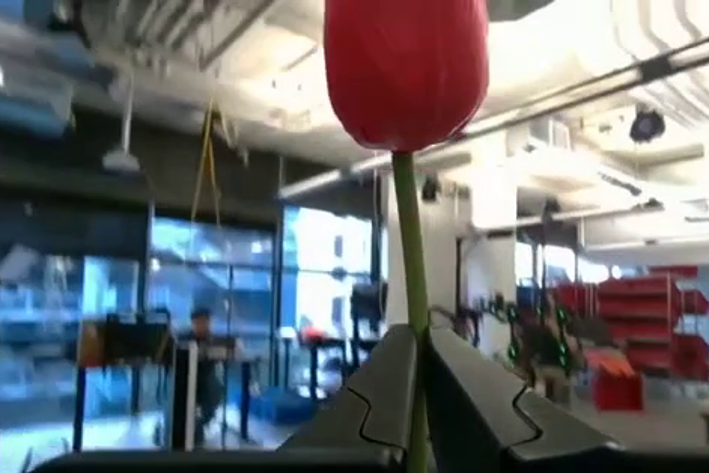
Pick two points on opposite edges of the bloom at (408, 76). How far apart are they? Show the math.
Physical size ≈ 3.3 cm
Endpoints: (327, 76), (488, 76)
Size in pixels = 488 - 327 = 161 px
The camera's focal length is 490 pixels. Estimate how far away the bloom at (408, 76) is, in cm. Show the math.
Depth = focal length · physical size / size in pixels = 490 · 3.3 / 161 = 10.0 cm
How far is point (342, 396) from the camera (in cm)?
7.1
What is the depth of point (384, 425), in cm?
6.3
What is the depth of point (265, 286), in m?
4.947
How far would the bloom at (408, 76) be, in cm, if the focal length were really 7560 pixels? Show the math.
Depth = focal length · physical size / size in pixels = 7560 · 3.3 / 161 = 155.0 cm
